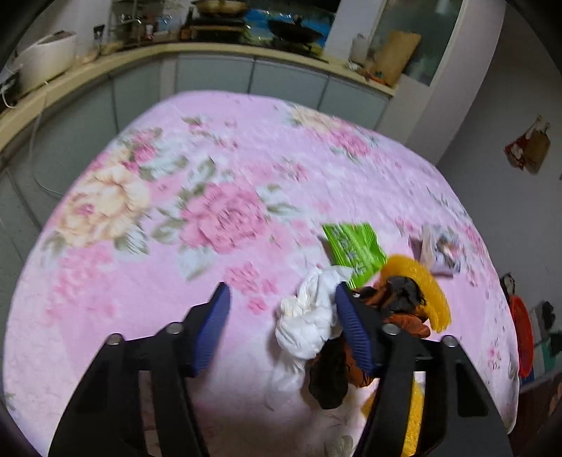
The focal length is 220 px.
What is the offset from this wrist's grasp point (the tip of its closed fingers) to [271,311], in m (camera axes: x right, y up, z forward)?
(-0.006, -0.018, 0.009)

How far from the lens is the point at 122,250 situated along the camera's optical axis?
0.135 metres

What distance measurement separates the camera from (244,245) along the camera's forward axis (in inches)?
6.60

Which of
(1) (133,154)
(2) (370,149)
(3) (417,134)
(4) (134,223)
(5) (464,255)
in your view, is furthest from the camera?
(3) (417,134)

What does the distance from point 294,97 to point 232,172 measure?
0.931 meters

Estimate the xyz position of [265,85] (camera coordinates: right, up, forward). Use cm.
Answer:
(-7.6, 70.0, 85.0)

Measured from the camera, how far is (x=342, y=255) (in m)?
0.165

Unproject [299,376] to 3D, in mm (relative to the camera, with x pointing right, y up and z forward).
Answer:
(11, -82, 104)

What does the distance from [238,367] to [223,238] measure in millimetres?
97

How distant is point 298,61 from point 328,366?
43.29 inches

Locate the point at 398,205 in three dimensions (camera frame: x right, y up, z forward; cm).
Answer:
(16.1, 3.8, 26.4)

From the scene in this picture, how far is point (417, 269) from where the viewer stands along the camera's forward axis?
144mm

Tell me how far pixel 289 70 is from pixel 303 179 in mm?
894

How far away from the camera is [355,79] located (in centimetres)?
84.0

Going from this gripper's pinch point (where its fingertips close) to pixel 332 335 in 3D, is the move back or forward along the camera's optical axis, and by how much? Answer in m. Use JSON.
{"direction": "back", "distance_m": 0.023}

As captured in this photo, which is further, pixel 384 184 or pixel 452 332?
pixel 384 184

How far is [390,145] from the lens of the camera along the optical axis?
1.317 feet

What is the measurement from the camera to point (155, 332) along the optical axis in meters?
0.110

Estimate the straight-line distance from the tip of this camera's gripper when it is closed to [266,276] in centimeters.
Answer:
2.7

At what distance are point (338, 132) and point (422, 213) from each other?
0.662 feet

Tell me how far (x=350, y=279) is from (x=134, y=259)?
0.164m

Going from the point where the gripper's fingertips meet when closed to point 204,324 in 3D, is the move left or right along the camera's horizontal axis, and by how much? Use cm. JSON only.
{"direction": "left", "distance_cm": 3.1}

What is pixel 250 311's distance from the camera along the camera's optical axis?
0.448 ft

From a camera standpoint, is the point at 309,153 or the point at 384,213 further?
the point at 309,153

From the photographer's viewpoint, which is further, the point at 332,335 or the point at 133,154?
the point at 133,154

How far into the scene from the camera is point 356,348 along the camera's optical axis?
0.080 metres

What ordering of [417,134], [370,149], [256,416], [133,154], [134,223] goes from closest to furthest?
1. [256,416]
2. [134,223]
3. [133,154]
4. [370,149]
5. [417,134]
